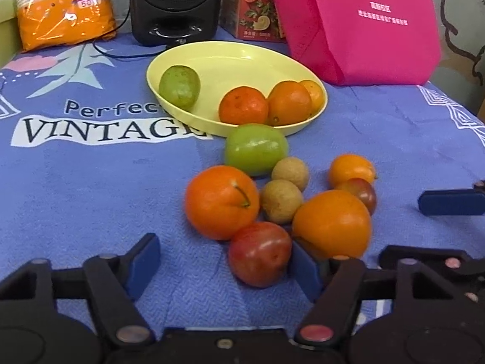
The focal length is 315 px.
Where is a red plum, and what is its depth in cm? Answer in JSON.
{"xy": [259, 253], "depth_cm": 13.7}
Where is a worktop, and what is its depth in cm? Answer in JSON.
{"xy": [44, 192], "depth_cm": 18.0}
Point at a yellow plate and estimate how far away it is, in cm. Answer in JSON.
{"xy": [237, 66], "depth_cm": 36.6}
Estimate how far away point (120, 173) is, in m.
0.208
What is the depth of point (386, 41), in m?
0.383
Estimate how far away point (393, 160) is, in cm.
25.6
